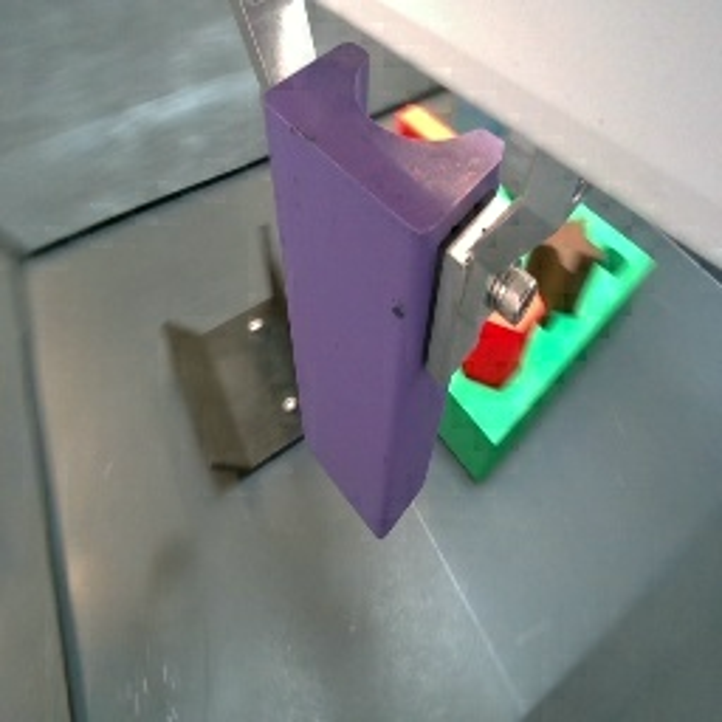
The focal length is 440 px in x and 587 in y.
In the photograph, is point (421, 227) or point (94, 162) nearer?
point (421, 227)

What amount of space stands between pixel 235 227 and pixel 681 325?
467mm

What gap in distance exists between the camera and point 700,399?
1.282ft

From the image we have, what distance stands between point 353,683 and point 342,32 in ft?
1.823

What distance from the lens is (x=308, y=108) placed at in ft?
0.385

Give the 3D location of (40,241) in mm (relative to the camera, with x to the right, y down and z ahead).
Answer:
(-333, -96, 466)

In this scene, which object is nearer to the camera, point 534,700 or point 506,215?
point 506,215

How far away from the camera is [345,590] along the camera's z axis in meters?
0.314

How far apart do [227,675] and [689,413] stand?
41.0 cm

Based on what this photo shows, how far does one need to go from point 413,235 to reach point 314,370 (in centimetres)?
8.5

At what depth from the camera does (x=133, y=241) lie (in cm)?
47.8

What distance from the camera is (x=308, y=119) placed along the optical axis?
0.115 meters

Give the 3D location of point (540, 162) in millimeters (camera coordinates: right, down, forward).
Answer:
(38, -30, 89)

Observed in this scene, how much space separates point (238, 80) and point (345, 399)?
1.520ft

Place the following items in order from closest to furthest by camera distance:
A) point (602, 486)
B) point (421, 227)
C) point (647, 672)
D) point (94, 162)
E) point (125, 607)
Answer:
point (421, 227)
point (647, 672)
point (125, 607)
point (602, 486)
point (94, 162)

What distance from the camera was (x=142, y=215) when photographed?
19.57 inches

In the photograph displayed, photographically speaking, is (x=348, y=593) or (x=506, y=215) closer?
(x=506, y=215)

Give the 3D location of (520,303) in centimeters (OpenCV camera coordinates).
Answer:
(4.0, -1.0, 10.6)

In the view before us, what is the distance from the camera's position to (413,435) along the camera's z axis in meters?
0.171

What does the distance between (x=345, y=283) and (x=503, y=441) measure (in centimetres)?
23.9

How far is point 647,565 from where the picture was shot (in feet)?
1.061

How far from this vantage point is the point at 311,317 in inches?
6.18

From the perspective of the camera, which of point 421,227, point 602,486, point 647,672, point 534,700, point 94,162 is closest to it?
point 421,227
